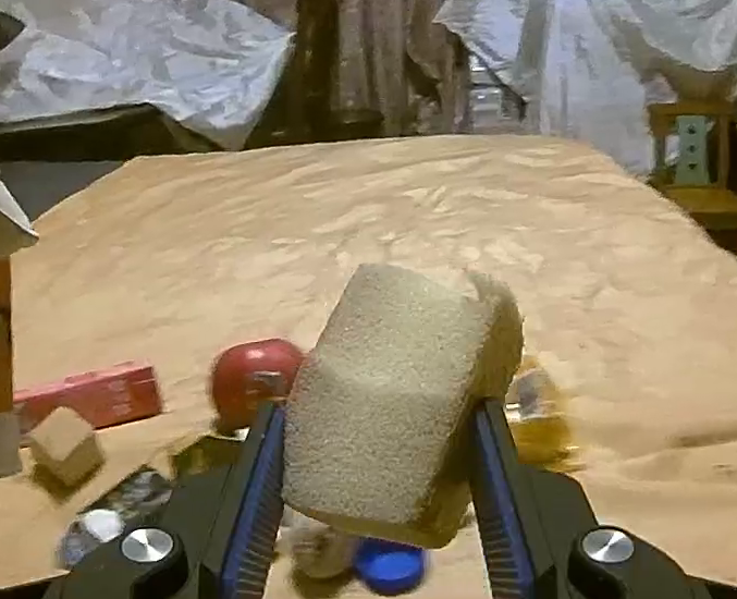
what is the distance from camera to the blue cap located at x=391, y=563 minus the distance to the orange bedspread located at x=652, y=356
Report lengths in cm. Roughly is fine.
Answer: -20
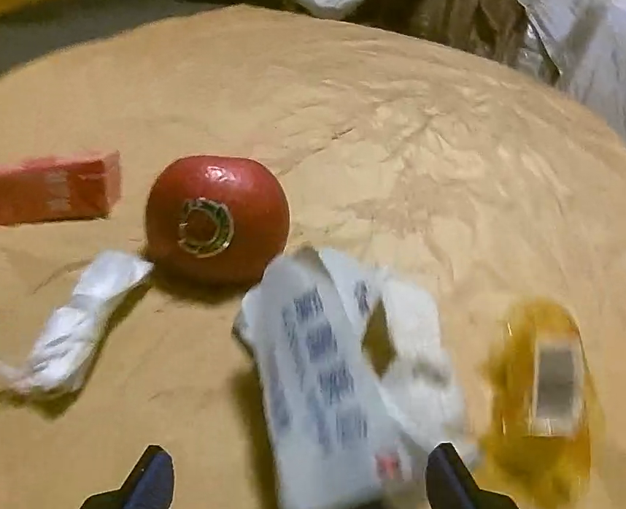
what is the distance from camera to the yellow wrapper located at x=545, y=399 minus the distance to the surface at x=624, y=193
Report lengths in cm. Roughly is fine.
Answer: -34
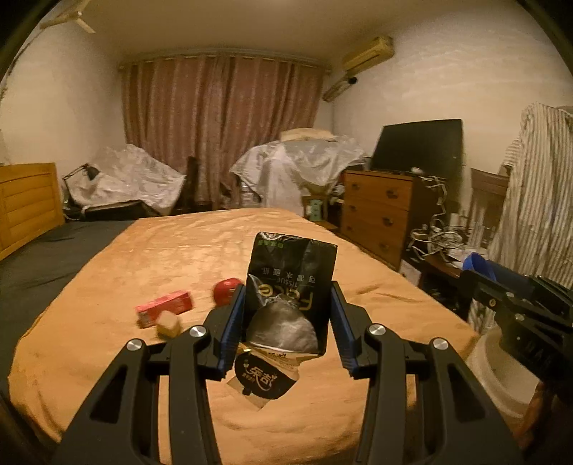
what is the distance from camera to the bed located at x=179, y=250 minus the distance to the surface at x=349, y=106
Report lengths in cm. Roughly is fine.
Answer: -157
